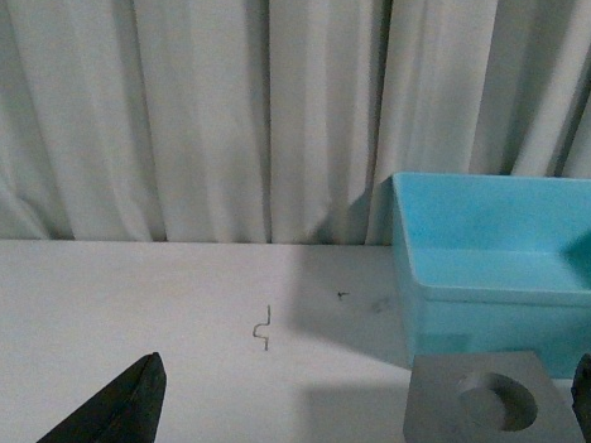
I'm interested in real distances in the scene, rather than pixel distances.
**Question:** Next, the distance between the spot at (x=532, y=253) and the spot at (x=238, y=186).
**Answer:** Approximately 38.1 centimeters.

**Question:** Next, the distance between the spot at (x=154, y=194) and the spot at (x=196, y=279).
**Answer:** Approximately 12.0 centimeters.

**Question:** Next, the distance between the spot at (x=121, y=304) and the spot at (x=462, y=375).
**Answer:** Approximately 36.8 centimeters.

